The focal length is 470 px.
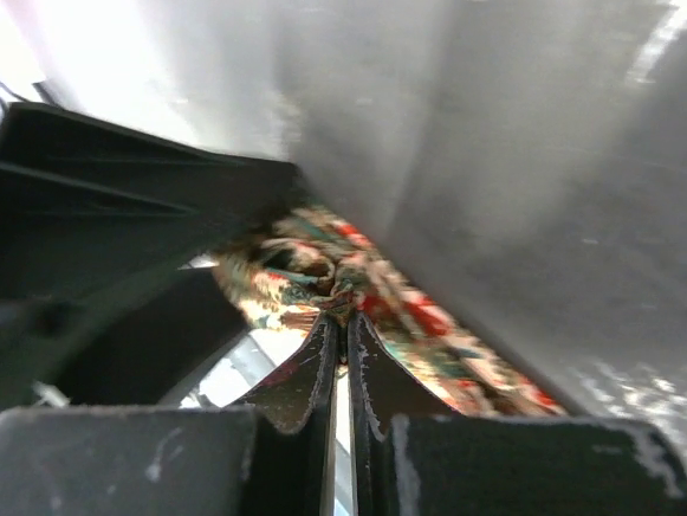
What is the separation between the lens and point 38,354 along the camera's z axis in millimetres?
103

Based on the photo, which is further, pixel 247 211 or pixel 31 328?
pixel 247 211

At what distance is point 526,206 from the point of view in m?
0.086

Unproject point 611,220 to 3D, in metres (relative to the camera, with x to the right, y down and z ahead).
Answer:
(0.044, -0.006, 0.074)

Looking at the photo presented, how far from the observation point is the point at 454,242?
0.355 feet

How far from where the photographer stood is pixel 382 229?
0.130 meters

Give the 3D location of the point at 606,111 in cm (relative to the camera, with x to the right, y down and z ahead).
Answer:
(3.8, -2.1, 6.6)

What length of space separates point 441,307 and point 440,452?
9.6 centimetres

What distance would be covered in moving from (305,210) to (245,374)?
0.991ft

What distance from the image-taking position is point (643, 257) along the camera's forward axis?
7.3cm

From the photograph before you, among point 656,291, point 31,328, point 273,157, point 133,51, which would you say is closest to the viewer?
point 656,291

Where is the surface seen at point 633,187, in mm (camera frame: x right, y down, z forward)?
(44, -11, 69)

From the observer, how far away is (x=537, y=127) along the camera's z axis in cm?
7.6

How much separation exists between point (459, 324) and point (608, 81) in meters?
0.074

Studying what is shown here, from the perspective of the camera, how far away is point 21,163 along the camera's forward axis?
120 mm

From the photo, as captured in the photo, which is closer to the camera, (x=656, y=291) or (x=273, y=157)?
(x=656, y=291)

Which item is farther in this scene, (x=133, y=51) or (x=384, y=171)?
(x=133, y=51)

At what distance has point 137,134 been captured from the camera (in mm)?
136

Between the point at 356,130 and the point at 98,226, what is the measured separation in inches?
2.76

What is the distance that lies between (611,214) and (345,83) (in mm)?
66

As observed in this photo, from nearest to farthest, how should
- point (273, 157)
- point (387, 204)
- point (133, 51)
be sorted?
point (387, 204) → point (273, 157) → point (133, 51)

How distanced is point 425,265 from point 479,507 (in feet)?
0.310

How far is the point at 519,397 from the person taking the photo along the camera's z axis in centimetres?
11.4
